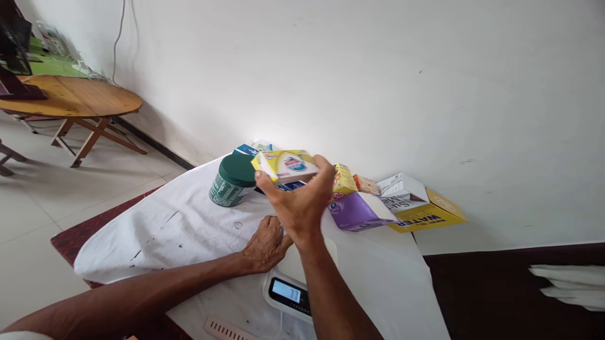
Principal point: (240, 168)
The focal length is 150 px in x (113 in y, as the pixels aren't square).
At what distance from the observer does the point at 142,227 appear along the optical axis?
0.962 ft

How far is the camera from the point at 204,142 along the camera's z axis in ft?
3.208

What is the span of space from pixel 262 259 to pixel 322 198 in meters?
0.177

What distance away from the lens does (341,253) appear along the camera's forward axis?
0.363 m

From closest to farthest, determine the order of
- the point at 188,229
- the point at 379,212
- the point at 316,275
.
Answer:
the point at 316,275 < the point at 188,229 < the point at 379,212

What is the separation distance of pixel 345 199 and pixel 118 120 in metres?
1.964

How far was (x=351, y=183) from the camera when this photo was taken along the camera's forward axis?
1.477 feet

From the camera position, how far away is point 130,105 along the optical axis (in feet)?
3.051

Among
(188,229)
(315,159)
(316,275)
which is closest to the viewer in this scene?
(316,275)

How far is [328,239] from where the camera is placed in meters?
0.367

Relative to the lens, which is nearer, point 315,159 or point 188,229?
point 315,159

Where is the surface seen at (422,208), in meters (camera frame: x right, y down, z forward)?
(0.525, 0.155, 0.438)

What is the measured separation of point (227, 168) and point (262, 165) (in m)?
0.085

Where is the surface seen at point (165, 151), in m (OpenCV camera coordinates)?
(-0.668, -0.203, 1.346)

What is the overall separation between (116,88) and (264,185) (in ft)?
4.826

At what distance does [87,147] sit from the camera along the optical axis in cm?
102.1

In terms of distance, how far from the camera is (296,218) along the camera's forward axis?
0.631 feet

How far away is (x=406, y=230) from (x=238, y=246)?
58.8 centimetres

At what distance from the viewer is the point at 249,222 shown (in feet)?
1.219

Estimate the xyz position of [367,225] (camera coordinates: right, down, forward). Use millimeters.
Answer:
(340, 202, 406)

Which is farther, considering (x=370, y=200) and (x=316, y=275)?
(x=370, y=200)

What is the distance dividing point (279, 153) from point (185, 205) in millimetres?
269
